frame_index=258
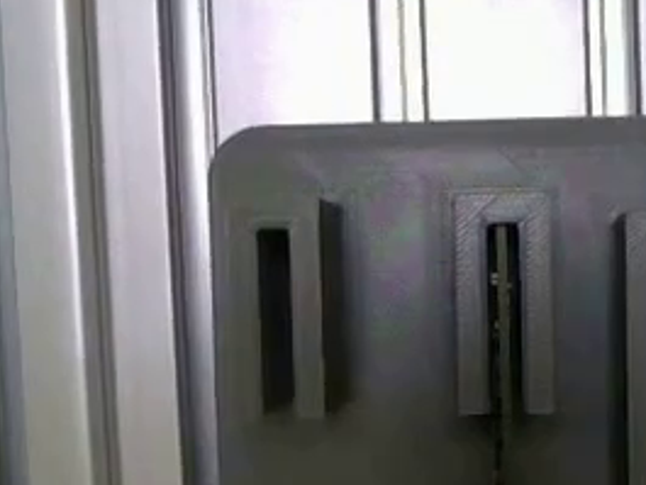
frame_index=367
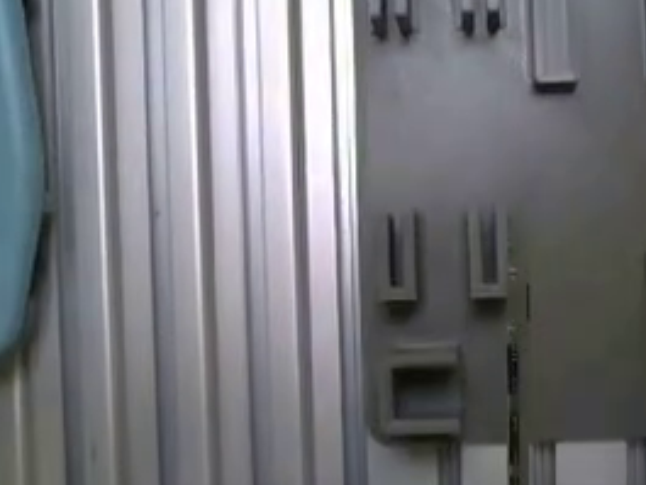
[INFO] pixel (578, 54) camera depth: 38.6 centimetres.
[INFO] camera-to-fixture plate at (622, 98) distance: 38.3 centimetres.
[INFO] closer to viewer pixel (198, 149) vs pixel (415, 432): Pixel (415, 432).
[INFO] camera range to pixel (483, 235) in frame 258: 14.9 centimetres.
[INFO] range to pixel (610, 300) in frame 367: 37.9 centimetres.
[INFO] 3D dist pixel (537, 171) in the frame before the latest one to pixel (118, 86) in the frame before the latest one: 8.1 centimetres.
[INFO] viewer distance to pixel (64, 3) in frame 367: 43.1 centimetres.
